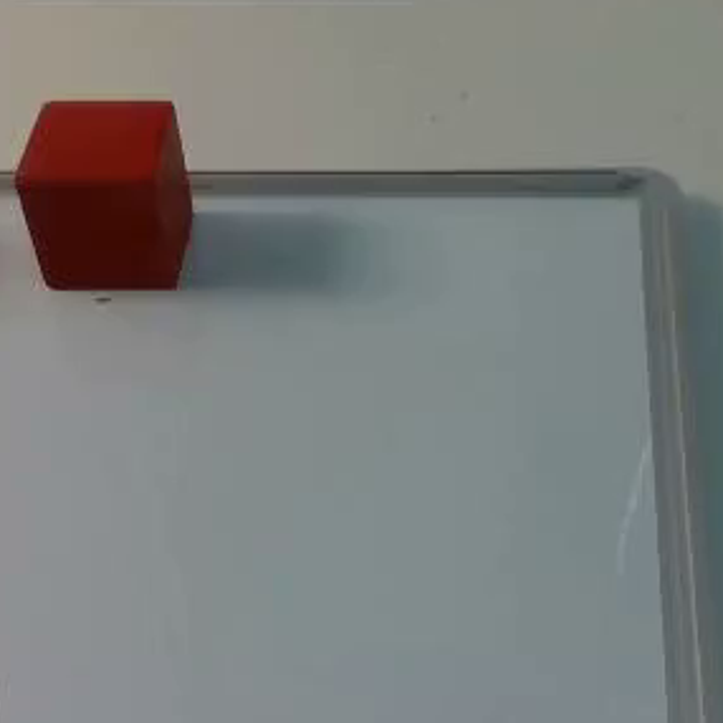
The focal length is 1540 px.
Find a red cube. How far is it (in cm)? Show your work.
Position in the image: (104, 190)
Endpoints: (103, 102), (103, 289)
Size in pixels = 289 - 102 = 187 px
Real size ≈ 6.7 cm
Depth = focal length · real size / size in pixels = 1540 · 6.7 / 187 = 55.2 cm
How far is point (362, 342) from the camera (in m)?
0.561
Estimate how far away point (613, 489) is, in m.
0.509
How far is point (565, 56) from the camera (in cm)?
69.0
